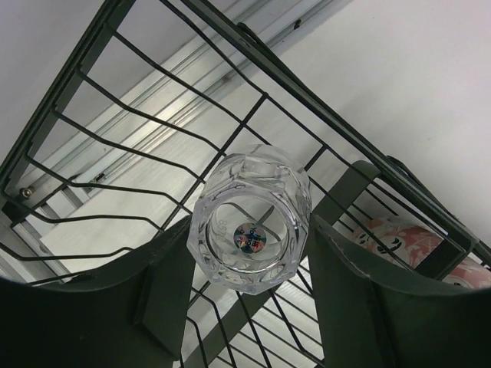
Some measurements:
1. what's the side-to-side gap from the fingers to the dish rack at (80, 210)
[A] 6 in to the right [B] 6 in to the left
B
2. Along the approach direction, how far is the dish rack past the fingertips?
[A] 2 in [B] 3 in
B
